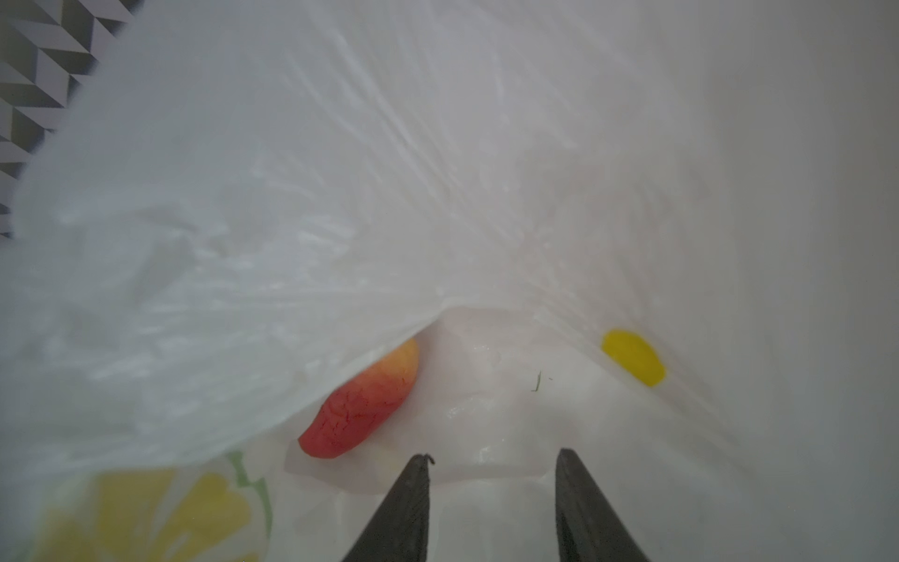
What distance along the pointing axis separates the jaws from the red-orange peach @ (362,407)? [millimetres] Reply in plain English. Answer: Looking down the gripper's axis, the fingertips are behind the red-orange peach @ (362,407) by 55 mm.
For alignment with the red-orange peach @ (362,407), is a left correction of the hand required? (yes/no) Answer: yes
